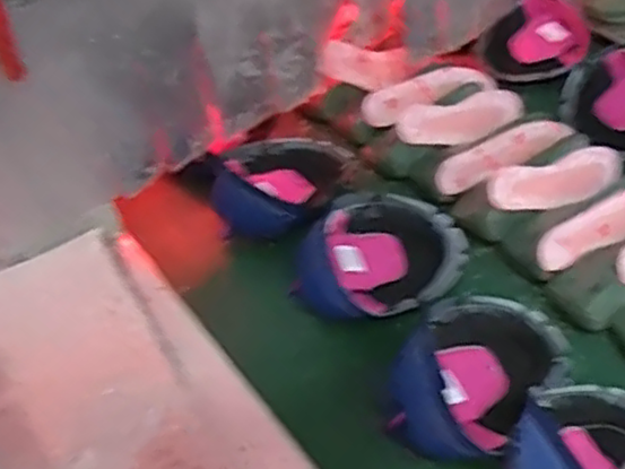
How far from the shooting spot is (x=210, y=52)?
2.842 feet

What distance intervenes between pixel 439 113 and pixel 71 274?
49.0 cm

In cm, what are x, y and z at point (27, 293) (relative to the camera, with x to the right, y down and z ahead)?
(-28.9, 6.2, 80.4)

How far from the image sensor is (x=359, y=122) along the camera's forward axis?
1.021m

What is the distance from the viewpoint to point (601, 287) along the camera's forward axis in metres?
0.757

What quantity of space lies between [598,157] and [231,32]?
1.524 ft

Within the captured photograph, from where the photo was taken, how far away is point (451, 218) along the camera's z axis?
34.86 inches

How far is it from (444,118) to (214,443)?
522 millimetres

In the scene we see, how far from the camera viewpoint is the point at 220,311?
0.845m

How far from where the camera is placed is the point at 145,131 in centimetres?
85.7

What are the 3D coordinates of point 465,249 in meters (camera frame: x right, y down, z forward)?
(0.180, 0.018, 0.864)

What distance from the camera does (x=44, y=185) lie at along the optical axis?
2.690ft

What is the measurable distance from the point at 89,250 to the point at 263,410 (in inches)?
10.61

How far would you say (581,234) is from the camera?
83.1 cm

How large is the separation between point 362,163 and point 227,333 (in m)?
0.305

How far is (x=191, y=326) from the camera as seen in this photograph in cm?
78.9

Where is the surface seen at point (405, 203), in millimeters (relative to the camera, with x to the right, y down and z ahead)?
(113, -35, 887)
